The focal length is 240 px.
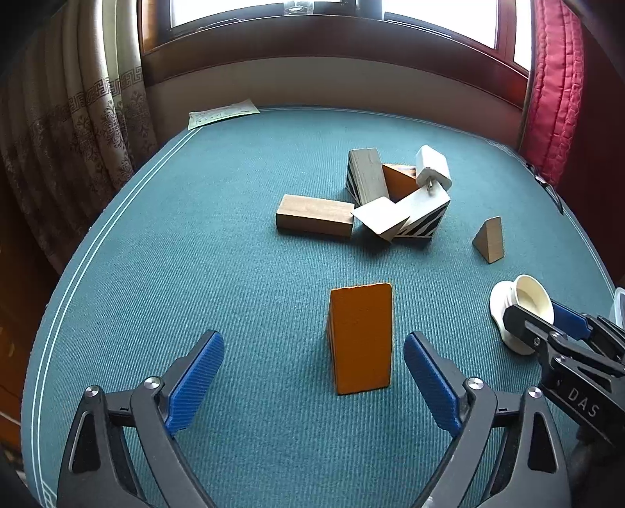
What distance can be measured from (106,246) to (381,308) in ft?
0.836

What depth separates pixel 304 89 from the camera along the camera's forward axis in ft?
1.462

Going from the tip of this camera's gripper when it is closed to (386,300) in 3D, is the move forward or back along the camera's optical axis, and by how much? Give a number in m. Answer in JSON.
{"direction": "back", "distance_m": 0.022}

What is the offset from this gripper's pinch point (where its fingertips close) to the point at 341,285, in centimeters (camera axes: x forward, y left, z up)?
(2.6, -1.9, 2.1)

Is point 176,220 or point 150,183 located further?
point 150,183

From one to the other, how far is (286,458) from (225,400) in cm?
4.4

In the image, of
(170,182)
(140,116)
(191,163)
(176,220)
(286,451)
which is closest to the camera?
(286,451)

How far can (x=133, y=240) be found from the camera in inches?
7.20

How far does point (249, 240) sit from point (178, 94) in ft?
1.895

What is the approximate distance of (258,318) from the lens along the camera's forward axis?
0.459 ft

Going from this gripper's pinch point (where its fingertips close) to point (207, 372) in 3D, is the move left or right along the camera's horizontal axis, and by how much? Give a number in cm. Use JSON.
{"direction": "left", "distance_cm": 4.7}

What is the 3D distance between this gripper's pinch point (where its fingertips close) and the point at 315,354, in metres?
0.015

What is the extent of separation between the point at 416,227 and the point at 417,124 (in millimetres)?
366

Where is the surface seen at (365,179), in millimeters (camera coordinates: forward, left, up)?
(204, -47, 77)

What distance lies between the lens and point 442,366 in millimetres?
79

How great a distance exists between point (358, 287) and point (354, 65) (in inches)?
21.48

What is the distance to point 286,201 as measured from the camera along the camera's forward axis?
190 mm

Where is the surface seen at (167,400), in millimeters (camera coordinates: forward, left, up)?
(60, 48, -45)

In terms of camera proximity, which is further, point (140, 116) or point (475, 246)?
point (140, 116)

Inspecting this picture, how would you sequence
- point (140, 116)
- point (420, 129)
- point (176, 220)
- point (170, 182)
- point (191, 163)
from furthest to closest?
point (140, 116)
point (420, 129)
point (191, 163)
point (170, 182)
point (176, 220)

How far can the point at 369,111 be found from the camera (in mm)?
429

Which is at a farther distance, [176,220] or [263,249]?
[176,220]

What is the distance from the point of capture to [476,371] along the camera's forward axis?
0.376ft

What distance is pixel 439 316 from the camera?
0.463 feet

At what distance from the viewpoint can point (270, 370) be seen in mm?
120

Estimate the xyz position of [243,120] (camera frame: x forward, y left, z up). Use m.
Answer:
(0.378, 0.129, 0.269)

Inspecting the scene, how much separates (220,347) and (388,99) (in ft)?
1.931
